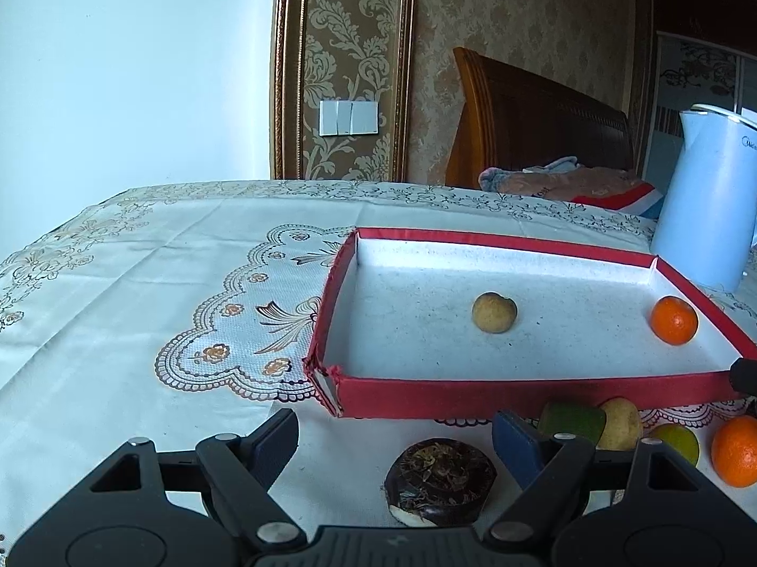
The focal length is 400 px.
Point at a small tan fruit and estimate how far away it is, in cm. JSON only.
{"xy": [495, 313], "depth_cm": 25.7}
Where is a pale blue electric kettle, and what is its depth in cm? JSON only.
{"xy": [720, 200], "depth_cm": 35.5}
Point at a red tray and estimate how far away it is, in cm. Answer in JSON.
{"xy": [534, 389], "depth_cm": 18.1}
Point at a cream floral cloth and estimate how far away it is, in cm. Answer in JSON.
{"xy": [134, 285], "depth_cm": 29.7}
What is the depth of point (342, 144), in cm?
93.1
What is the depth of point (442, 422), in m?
0.20
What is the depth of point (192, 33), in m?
0.60
